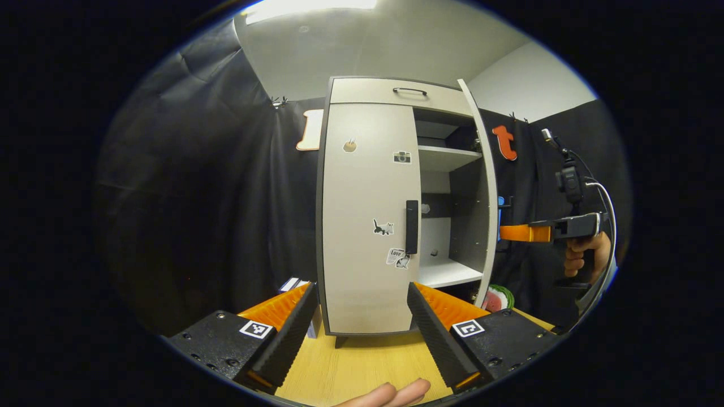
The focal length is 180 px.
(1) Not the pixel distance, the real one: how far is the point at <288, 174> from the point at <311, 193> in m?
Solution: about 0.190 m
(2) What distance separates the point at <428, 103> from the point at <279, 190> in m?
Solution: about 0.872 m
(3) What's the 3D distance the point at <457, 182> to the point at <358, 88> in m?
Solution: about 0.571 m
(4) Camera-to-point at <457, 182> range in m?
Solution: about 0.691 m
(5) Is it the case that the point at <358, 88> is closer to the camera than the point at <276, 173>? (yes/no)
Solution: yes
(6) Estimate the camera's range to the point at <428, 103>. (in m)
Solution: about 0.475 m
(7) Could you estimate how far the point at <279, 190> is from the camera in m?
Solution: about 0.937 m
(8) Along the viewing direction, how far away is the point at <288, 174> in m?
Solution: about 0.946 m
